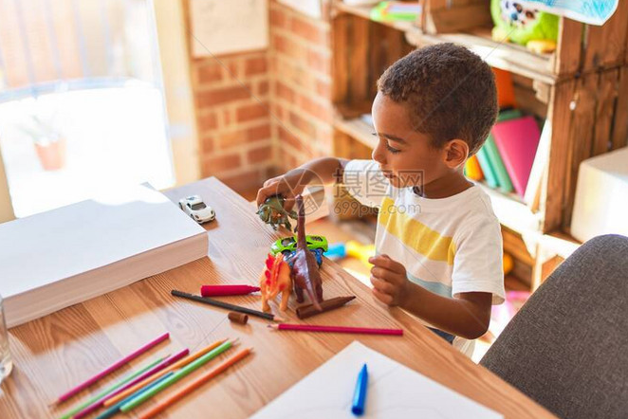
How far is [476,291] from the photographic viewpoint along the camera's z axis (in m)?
1.02

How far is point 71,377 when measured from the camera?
87cm

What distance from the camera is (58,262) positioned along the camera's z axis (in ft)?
3.38

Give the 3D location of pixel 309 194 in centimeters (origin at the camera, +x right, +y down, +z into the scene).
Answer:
(-1, -3, 123)

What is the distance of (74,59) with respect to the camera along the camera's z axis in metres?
2.56

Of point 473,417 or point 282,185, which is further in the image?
point 282,185

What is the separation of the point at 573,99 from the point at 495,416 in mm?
1051

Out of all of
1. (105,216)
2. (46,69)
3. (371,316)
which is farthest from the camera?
(46,69)

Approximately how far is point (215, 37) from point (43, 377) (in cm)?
188

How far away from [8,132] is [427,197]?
183cm

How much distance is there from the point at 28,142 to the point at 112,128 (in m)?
0.29

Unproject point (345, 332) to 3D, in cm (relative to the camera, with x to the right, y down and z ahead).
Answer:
(4, 16, 92)

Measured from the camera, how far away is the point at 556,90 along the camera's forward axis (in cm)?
158

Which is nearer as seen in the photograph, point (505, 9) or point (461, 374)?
point (461, 374)

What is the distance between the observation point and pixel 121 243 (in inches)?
42.2

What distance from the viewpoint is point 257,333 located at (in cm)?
93

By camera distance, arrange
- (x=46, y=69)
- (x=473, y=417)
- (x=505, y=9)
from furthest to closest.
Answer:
(x=46, y=69), (x=505, y=9), (x=473, y=417)

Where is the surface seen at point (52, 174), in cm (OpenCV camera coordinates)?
(-94, -13, 260)

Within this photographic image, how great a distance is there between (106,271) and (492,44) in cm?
119

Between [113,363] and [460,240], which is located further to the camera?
[460,240]

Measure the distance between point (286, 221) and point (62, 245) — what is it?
0.34 meters

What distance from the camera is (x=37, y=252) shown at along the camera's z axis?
1.06 meters

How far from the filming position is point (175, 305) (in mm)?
988
